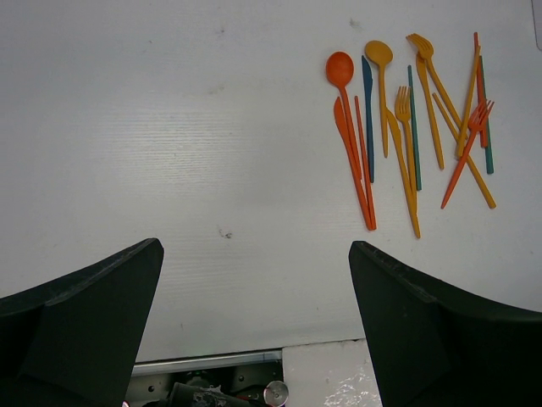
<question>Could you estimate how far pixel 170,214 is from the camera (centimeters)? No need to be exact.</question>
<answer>40 centimeters</answer>
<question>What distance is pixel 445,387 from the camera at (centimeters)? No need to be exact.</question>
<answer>7 centimeters</answer>
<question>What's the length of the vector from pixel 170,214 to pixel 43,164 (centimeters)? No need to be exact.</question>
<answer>16 centimeters</answer>
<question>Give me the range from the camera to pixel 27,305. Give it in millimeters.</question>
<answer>74 millimeters</answer>
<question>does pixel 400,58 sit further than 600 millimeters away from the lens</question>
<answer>no</answer>
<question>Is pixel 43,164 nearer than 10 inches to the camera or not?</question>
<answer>no</answer>
